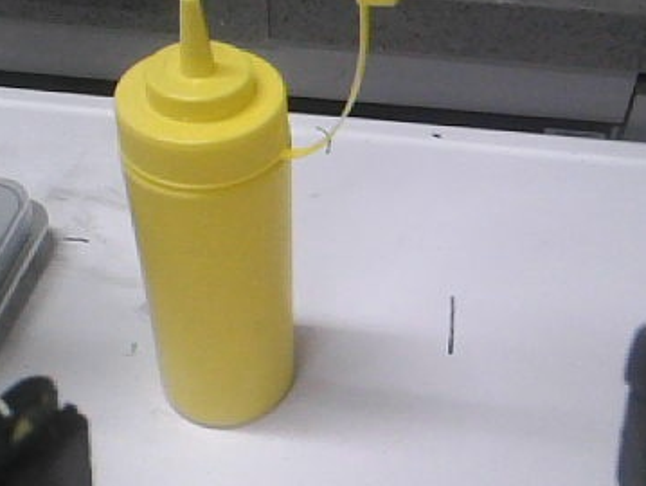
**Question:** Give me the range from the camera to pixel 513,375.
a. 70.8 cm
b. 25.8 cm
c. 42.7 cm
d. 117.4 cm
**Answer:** c.

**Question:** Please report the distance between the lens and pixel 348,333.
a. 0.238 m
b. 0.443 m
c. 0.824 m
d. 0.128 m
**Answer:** b.

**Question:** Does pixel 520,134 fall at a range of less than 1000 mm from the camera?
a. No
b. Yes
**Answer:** b.

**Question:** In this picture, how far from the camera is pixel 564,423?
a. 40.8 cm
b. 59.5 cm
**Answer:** a.

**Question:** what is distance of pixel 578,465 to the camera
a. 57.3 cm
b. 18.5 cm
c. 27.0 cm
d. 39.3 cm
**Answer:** d.

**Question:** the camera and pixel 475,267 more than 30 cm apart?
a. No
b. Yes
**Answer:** b.

